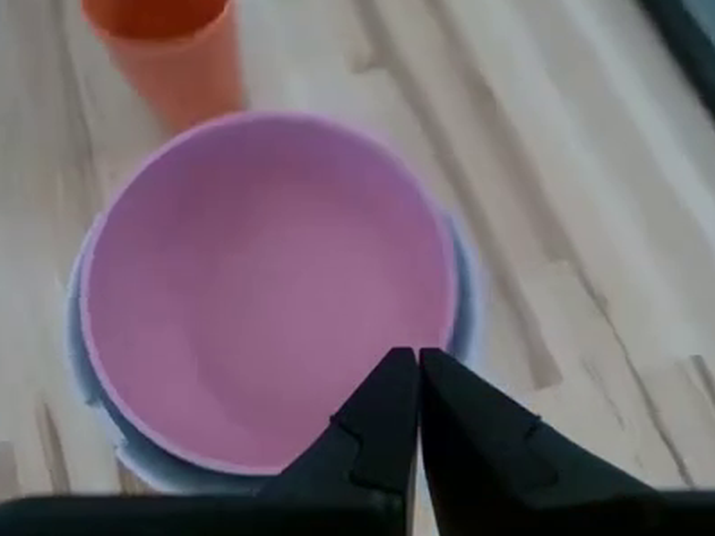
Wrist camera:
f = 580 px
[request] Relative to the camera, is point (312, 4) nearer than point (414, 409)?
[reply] no
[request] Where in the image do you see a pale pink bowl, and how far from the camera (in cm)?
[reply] (264, 285), 29.1 cm
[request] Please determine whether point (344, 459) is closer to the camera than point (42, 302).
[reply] yes
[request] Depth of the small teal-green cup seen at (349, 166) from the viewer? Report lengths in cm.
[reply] I don't see a small teal-green cup.
